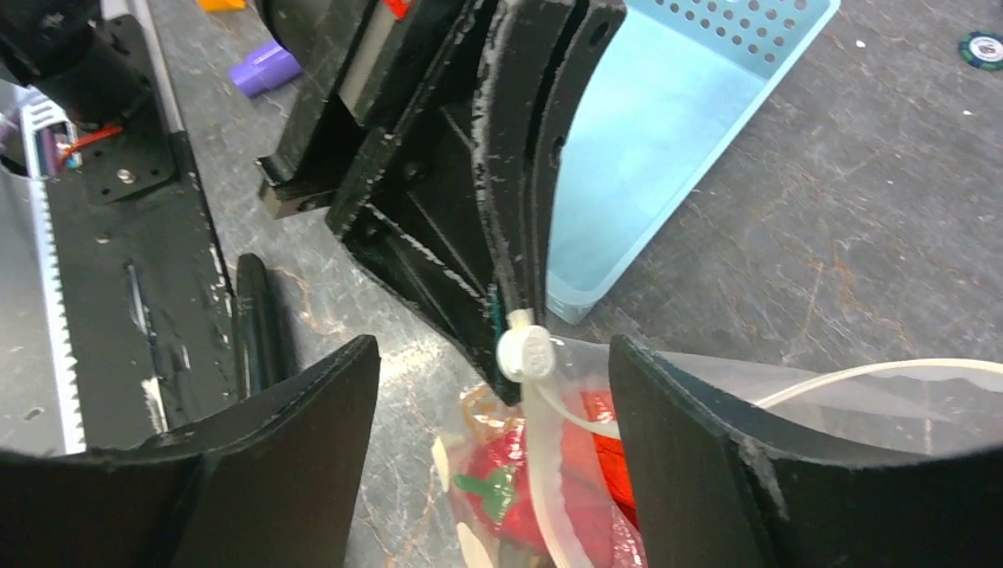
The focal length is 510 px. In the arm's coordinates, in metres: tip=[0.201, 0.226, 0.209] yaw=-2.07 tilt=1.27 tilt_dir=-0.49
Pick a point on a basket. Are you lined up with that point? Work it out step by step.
Basket: pixel (698, 59)
Spot straight below the gripper: (494, 347)
Offset right in the image ≈ 0.165 m
Offset up in the image ≈ 0.297 m
Image right, in the arm's axes = (cos(yaw), sin(yaw)) = (cos(-2.07), sin(-2.07)) = (-0.479, -0.878)
Image up, in the arm's axes = (-sin(yaw), cos(yaw)) = (0.878, -0.479)
Move = offset right × image right + offset up × image up = 0.165 × (-0.479, -0.878) + 0.297 × (0.878, -0.479) = (0.182, -0.287) m
Goal = tip + move = (0.201, 0.226) + (0.182, -0.287) = (0.383, -0.061) m
Length of the move = √(0.182² + (-0.287)²) = 0.340 m
Lined up (within 0.02 m)? 0.340 ≥ 0.02, so no
